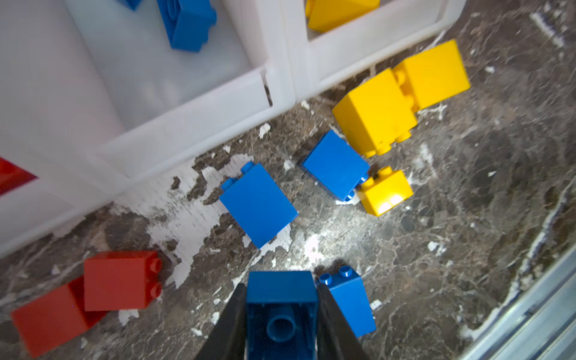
To centre the yellow lego at <382, 193> in a zoomed-in view, which direction should the view window pan, left or right?
Answer: right
If I want a cropped picture showing the blue brick at <253, 198> without the yellow lego at <382, 193>, should I cut from the left or right side?
Answer: right
